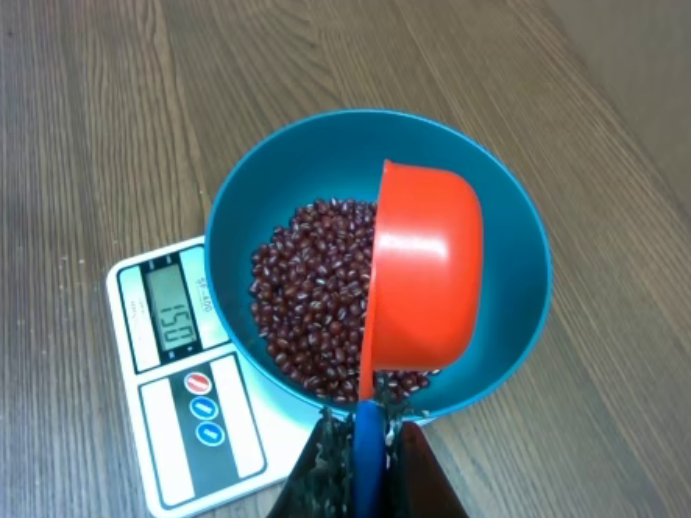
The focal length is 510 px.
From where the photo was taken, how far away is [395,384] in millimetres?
261

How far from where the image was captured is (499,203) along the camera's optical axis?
0.276 metres

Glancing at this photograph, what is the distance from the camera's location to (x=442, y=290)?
0.128 m

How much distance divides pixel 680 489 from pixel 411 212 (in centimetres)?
30.3

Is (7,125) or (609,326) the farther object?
(7,125)

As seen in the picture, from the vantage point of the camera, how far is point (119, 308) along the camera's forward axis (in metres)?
0.307

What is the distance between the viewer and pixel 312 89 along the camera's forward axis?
0.421 meters

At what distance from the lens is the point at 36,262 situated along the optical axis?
0.330 m

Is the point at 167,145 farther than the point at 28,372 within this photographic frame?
Yes

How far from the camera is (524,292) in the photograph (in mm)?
254

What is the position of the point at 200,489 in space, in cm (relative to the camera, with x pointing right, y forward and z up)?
(-7.3, 26.3, -11.8)

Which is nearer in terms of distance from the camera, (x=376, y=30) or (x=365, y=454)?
(x=365, y=454)

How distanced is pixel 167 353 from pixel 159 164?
0.147 metres

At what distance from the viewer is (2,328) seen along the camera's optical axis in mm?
309

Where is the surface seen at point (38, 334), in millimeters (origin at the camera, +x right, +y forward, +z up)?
(-180, 310, -44)

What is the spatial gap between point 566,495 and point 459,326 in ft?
0.750

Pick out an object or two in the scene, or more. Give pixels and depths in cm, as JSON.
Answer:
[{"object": "round buttons", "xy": [205, 408], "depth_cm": 28.1}, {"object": "display", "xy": [173, 314], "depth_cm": 30.5}]

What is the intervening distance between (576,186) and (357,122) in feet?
0.729
